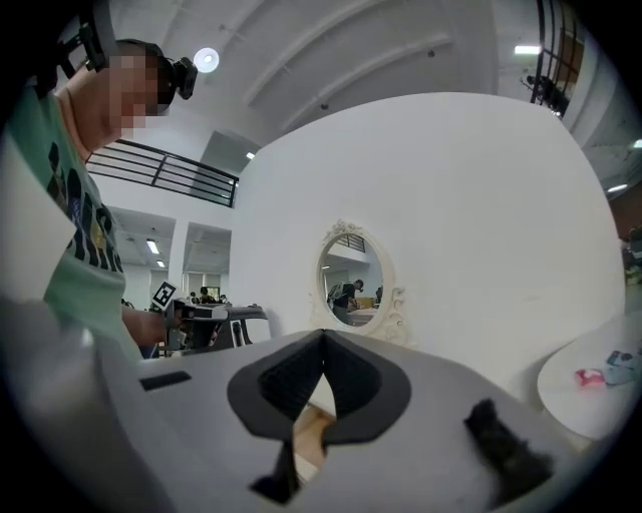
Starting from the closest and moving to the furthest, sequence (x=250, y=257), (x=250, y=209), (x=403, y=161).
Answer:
(x=403, y=161)
(x=250, y=257)
(x=250, y=209)

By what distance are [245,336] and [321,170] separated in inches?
56.19

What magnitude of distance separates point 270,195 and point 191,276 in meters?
6.885

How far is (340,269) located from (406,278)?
1.363ft

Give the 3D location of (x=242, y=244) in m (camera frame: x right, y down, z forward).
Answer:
(-1.186, -0.159, 2.061)

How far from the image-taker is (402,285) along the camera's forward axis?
691 millimetres

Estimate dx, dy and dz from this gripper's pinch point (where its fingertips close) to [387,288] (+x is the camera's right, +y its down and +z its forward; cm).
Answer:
(33.7, 11.2, 62.5)

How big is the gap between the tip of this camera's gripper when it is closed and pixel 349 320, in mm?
862

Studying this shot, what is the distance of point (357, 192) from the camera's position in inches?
36.14

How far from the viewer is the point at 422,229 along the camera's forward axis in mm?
661

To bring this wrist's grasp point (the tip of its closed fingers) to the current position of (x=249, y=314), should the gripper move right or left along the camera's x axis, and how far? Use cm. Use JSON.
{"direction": "left", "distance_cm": 57.6}

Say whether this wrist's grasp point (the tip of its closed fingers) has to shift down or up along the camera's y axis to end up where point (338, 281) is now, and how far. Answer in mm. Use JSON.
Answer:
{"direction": "down", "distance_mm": 112}

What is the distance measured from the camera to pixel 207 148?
9.534 feet

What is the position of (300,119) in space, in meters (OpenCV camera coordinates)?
(-0.733, -4.380, 3.869)

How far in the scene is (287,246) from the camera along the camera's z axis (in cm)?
129.9

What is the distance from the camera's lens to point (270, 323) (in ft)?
4.461

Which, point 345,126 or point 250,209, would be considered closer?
point 345,126

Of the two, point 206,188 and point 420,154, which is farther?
point 206,188

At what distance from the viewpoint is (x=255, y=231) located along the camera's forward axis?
179.5cm

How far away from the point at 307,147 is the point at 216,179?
250.8 centimetres

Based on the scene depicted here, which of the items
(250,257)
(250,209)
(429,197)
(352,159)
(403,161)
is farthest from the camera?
(250,209)

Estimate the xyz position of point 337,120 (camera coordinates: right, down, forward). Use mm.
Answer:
(138, -1309, 1175)

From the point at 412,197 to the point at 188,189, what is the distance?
355.4cm

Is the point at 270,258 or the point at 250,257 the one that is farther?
the point at 250,257

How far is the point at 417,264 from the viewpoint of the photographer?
660 mm

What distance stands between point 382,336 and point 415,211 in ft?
2.187

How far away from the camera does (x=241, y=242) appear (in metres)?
2.101
